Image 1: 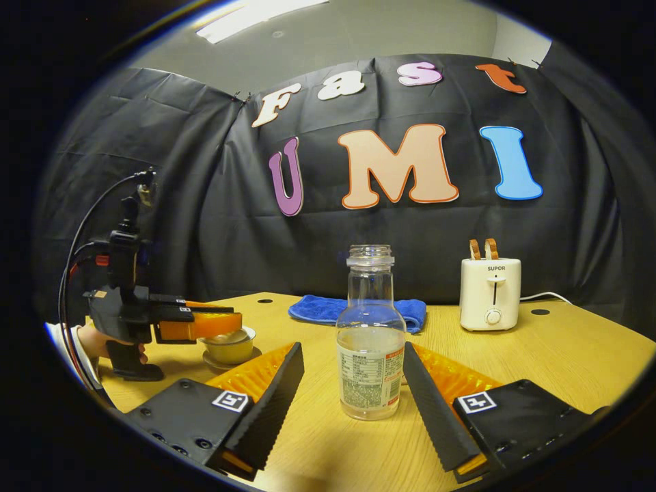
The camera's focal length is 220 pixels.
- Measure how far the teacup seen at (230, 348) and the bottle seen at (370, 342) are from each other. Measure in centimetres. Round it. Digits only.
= 18
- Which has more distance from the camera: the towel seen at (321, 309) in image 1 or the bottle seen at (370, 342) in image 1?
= towel
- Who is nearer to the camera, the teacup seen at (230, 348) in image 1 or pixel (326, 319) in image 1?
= teacup seen at (230, 348) in image 1
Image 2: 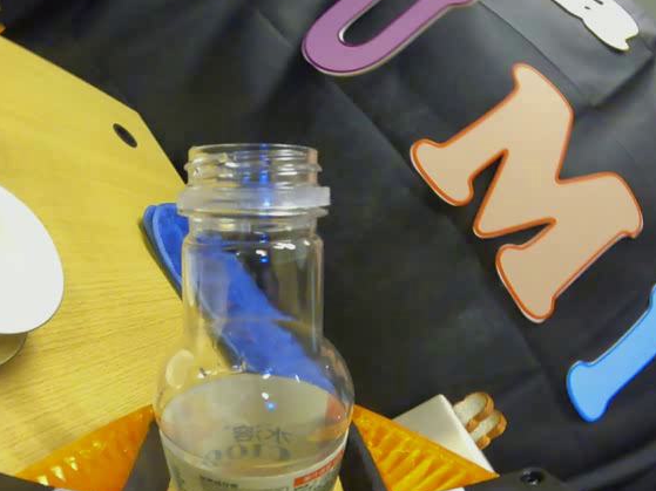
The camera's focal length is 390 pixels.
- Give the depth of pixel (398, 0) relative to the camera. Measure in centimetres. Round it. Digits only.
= 48
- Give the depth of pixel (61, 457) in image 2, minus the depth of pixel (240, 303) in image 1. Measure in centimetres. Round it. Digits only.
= -54
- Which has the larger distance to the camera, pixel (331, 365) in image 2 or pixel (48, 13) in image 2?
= pixel (48, 13) in image 2
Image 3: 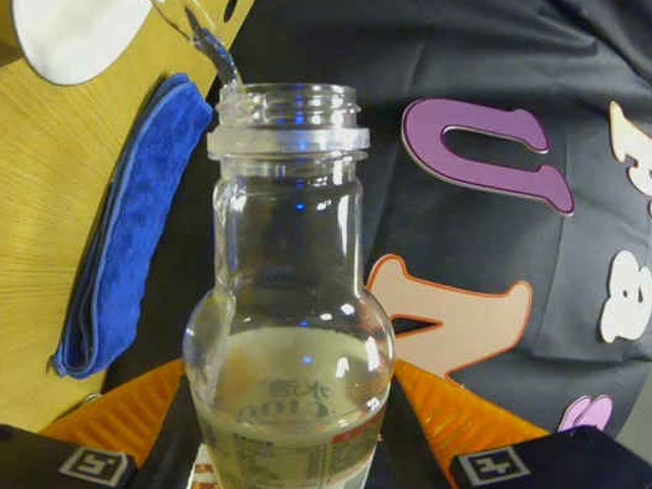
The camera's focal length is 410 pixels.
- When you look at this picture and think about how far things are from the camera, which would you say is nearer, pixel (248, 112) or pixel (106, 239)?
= pixel (248, 112)
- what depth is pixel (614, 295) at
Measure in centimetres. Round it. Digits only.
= 67
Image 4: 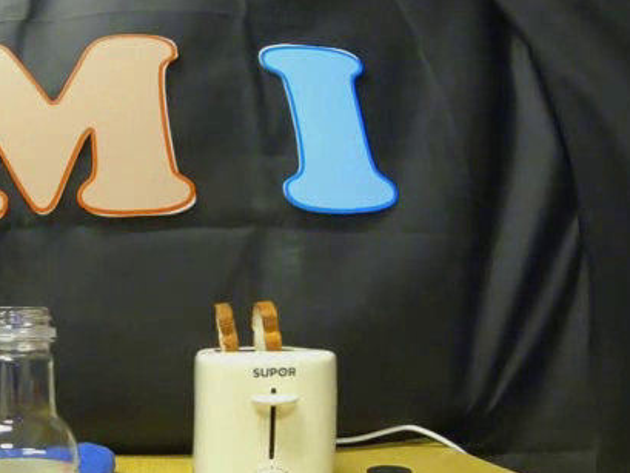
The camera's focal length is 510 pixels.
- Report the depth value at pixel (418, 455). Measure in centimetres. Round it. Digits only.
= 52
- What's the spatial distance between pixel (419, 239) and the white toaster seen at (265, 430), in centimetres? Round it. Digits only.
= 36
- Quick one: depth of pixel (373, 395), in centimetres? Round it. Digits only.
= 57
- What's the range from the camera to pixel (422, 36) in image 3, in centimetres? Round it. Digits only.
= 56
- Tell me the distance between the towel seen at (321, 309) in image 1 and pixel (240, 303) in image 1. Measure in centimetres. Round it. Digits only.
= 29
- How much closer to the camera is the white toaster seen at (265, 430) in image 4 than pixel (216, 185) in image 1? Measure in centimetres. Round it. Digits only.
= 45
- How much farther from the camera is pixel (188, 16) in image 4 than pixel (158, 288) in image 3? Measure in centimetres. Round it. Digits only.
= 13
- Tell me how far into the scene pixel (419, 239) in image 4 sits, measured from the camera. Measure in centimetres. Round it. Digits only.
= 61
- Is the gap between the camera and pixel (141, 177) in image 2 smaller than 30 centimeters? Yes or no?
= no
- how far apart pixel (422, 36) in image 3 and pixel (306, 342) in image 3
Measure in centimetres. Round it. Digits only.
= 64
